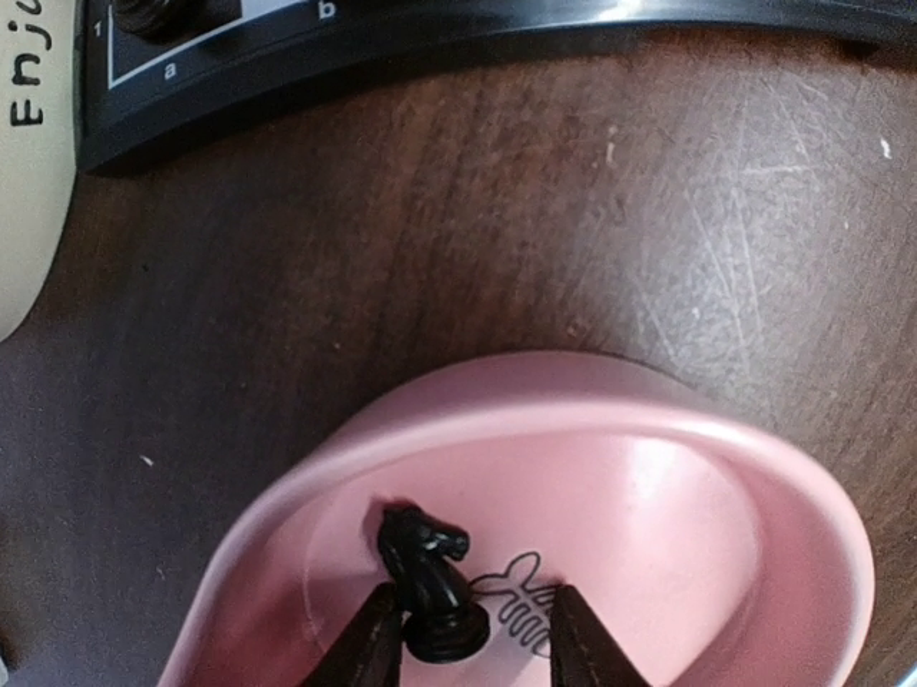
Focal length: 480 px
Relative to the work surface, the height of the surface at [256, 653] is 2.8 cm.
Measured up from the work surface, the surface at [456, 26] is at 1.6 cm.
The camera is 8.9 cm above the work surface.
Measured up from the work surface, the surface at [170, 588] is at 0.0 cm.
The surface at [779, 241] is 0.0 cm above the work surface.
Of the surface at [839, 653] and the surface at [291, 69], the surface at [839, 653] is higher.
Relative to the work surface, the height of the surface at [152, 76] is 1.6 cm.
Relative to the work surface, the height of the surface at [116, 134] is 1.5 cm.
